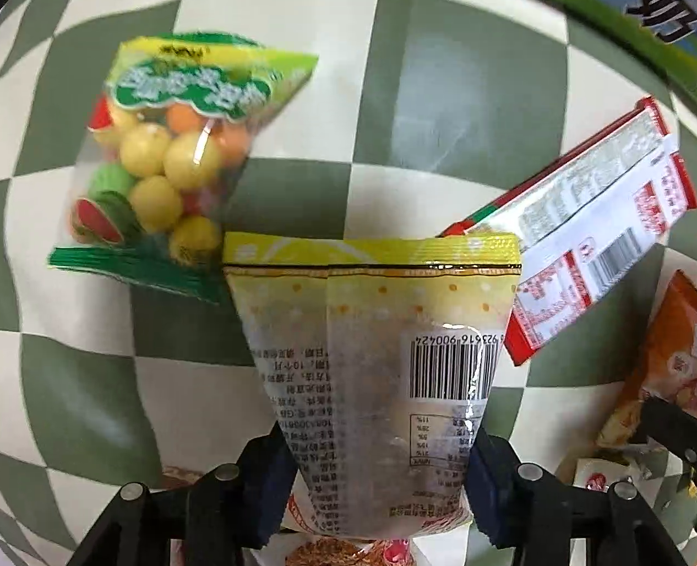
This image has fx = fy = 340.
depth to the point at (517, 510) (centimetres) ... 6.6
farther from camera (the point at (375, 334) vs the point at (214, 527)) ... point at (375, 334)
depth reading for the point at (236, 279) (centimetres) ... 9.4
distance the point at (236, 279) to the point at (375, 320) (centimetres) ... 4.2
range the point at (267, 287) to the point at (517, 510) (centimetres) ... 9.2
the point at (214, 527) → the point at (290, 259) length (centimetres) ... 7.3
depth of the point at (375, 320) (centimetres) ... 9.6
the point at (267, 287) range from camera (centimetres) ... 9.5
